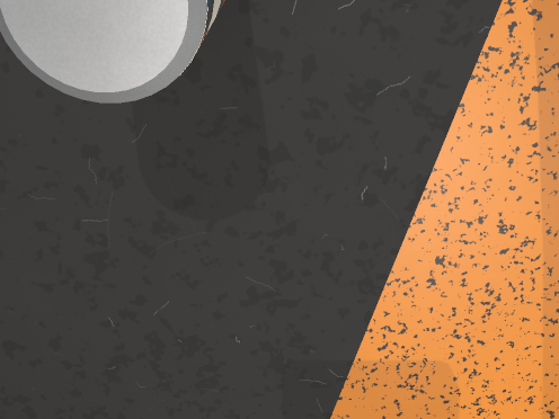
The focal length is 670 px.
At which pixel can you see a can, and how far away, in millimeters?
(108, 9), 164 millimeters

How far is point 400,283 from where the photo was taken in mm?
355

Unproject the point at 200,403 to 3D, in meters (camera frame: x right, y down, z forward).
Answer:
(-0.046, 0.112, 0.390)

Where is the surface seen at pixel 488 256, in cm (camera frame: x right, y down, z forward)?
(10.9, 2.4, 34.7)

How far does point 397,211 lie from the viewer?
335 millimetres

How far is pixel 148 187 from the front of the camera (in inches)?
13.05

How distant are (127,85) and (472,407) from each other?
0.30 metres

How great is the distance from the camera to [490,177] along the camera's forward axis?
328mm

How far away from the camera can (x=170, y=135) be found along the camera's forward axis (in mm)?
320

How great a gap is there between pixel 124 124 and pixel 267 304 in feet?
0.39

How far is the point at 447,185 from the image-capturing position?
1.082ft

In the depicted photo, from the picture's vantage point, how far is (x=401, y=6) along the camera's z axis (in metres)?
0.29

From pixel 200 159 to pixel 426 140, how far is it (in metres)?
0.11

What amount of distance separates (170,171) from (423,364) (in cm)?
17.8

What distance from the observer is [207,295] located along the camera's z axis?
0.36m
